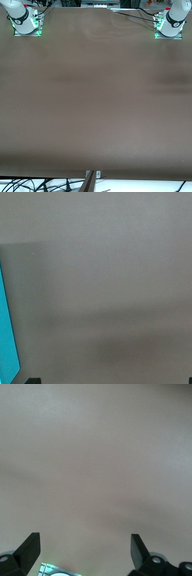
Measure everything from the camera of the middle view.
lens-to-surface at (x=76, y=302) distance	582 millimeters
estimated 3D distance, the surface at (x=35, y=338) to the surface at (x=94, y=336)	139 millimeters
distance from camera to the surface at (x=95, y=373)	603 millimeters
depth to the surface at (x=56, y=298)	586 millimeters
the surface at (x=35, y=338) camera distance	608 millimeters
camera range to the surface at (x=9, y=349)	578 millimeters
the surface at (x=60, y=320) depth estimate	593 millimeters
